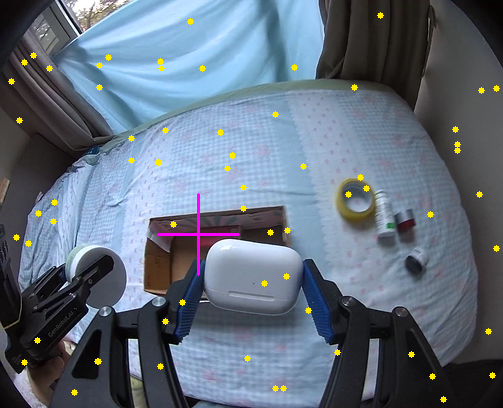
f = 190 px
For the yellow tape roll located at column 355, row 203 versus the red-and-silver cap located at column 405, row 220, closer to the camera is the red-and-silver cap.
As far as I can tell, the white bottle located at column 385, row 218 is 34 centimeters from the camera.
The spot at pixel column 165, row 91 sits 79 centimeters from the camera.
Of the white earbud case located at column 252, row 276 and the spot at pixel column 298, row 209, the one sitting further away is the spot at pixel column 298, row 209.
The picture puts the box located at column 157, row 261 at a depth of 40 centimeters.
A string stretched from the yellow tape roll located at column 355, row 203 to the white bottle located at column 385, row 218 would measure 9 centimeters.
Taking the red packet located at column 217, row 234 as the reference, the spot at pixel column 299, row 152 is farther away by 7 centimeters.
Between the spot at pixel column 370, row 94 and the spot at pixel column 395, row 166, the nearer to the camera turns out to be the spot at pixel column 395, row 166.
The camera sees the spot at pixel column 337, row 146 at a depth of 47 centimeters.
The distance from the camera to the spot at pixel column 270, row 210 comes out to 36 centimeters.
